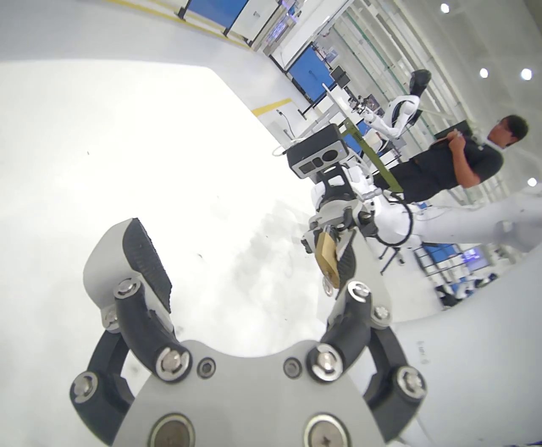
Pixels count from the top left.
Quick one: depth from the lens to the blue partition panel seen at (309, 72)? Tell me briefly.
Somewhere near 185.5 inches.

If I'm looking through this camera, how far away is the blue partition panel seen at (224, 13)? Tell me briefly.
Its depth is about 118.9 inches.

